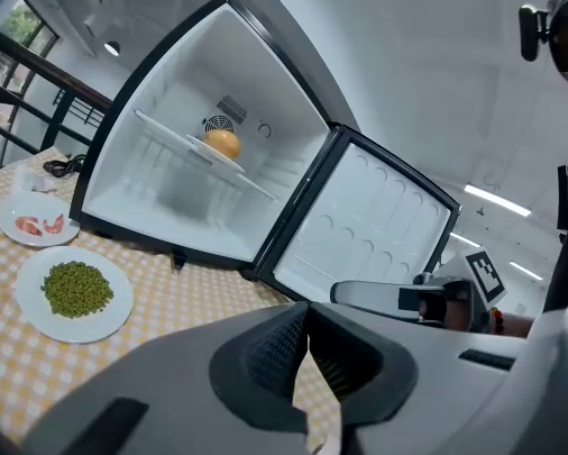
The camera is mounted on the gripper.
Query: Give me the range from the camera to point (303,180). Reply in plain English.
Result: It's roughly 409 millimeters from the lens.
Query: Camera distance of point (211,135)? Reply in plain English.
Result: It's about 322 millimeters away.
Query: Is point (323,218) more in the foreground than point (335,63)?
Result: Yes.
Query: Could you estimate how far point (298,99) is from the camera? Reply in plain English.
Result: 338 millimeters from the camera.
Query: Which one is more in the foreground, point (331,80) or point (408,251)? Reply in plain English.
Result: Point (408,251), by the look of it.
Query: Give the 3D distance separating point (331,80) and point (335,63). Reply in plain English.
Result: The distance is about 149 millimeters.
